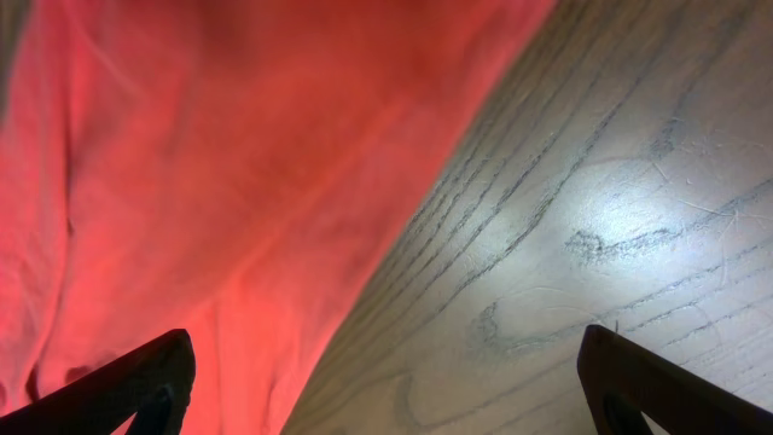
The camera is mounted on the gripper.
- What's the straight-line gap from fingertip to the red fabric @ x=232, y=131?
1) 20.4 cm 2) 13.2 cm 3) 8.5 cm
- 2
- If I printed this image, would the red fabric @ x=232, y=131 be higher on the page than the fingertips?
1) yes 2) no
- 1
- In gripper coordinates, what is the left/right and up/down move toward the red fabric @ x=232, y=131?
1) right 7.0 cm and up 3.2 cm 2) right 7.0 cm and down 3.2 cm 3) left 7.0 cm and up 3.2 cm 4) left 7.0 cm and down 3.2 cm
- 3
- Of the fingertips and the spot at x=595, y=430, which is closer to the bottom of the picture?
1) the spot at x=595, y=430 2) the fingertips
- 1
